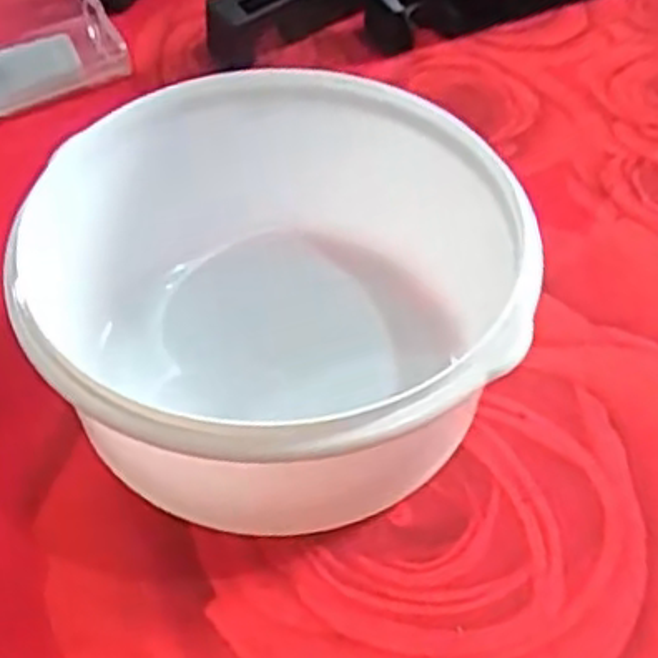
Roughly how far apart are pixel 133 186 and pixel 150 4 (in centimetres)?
19.2

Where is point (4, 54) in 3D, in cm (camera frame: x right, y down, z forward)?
(-15.6, -13.1, 48.6)

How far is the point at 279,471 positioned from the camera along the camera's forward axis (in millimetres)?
273

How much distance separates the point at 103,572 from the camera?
12.79 inches

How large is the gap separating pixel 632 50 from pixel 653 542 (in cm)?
26.8

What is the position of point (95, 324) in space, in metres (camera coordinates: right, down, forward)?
(-0.094, -0.001, 0.397)

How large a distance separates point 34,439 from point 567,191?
9.51 inches

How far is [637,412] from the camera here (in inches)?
14.32

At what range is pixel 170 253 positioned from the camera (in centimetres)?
39.0

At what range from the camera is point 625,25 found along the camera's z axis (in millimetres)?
515

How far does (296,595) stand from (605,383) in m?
0.141

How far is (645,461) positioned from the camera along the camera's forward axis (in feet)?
1.149

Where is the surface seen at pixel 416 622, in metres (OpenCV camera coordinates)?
(0.027, 0.093, 0.311)

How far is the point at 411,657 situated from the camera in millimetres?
303

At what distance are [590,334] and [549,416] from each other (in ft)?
0.139

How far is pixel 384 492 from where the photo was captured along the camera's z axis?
0.312 meters

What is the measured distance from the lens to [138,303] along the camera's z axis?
39.6 cm
